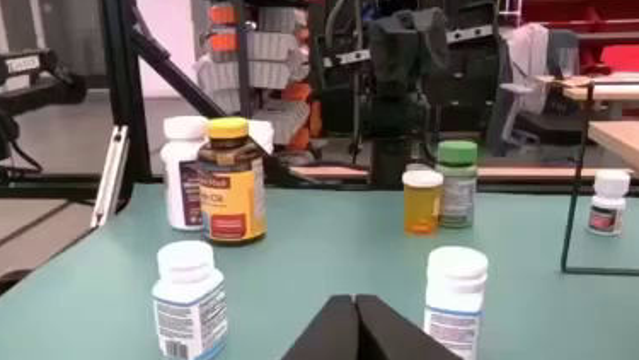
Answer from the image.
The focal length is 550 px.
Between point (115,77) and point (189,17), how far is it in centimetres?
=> Around 407.6 centimeters.
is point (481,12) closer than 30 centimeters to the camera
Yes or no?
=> No.
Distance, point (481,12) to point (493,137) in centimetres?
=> Around 304.7 centimeters.
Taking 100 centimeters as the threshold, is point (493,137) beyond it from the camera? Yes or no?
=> Yes.
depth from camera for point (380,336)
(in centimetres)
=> Around 8.3 centimeters.
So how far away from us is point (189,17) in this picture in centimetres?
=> Around 454.6 centimeters.
